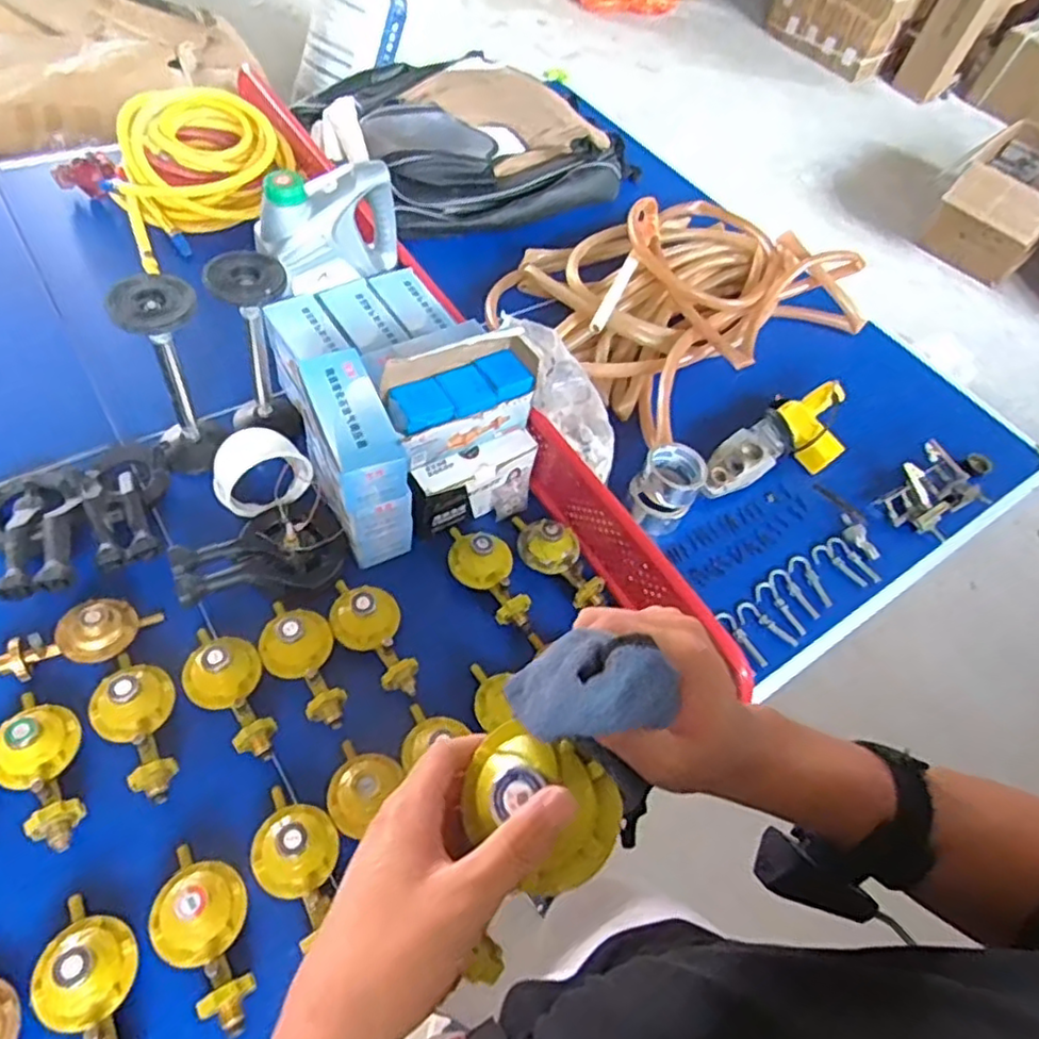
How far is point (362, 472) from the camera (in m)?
0.845
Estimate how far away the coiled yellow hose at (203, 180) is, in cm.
129.9
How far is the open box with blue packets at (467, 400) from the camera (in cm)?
89.7
